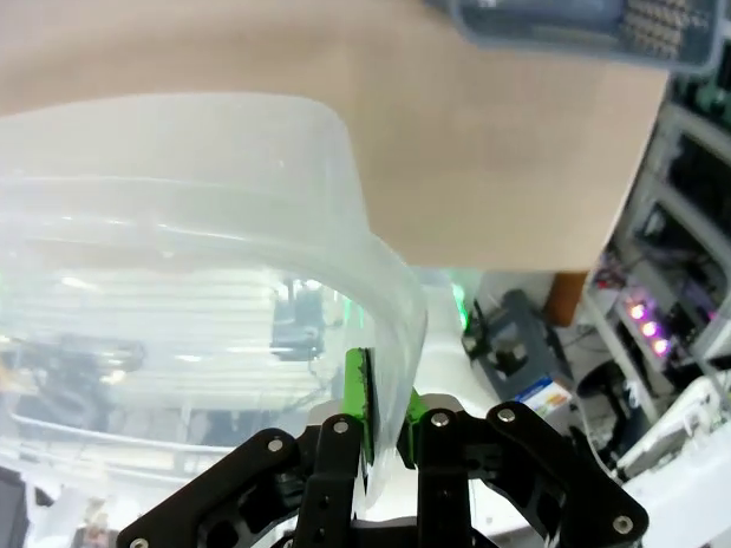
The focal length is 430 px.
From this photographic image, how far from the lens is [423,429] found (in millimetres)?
107

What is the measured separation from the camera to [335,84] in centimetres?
34.0

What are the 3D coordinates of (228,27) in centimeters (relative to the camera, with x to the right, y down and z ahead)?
(-11.0, -19.9, 29.4)

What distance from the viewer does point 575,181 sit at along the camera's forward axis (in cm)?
42.5

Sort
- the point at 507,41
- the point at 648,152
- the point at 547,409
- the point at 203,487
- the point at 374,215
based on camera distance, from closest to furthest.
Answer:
the point at 203,487, the point at 507,41, the point at 374,215, the point at 648,152, the point at 547,409

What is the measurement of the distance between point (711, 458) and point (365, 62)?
1505mm

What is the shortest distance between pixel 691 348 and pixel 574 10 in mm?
1238

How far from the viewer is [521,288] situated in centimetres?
175.4

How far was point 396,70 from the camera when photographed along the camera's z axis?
0.337 m

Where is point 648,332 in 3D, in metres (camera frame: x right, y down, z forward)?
(1.321, 0.267, 1.685)

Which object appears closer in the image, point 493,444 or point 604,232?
point 493,444

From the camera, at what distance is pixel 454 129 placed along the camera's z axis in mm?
378

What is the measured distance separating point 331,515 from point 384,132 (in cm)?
34.4

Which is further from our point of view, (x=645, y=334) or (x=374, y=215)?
(x=645, y=334)

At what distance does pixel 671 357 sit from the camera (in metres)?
1.549

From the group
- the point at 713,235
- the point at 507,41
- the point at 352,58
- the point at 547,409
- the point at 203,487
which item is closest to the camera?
the point at 203,487

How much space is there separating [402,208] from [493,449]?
342 millimetres

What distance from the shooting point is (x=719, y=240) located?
102.4 cm

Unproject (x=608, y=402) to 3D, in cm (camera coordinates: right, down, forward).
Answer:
(150.4, 78.5, 227.7)

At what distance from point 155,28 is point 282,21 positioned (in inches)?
4.23

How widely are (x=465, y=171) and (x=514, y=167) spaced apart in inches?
2.07

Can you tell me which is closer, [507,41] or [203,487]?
[203,487]

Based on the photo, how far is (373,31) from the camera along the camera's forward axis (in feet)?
1.026
